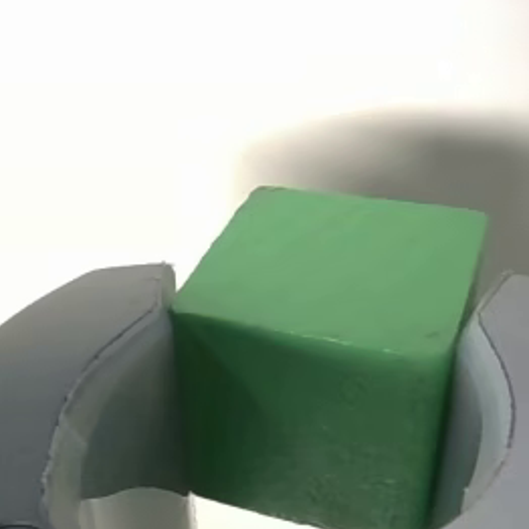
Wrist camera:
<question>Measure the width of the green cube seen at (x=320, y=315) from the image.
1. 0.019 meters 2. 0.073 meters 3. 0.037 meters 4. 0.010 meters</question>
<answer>3.</answer>
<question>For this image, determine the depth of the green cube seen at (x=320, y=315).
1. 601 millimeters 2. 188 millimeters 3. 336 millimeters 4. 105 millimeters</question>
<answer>4.</answer>
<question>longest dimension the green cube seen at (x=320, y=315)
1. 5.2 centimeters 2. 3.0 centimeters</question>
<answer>1.</answer>
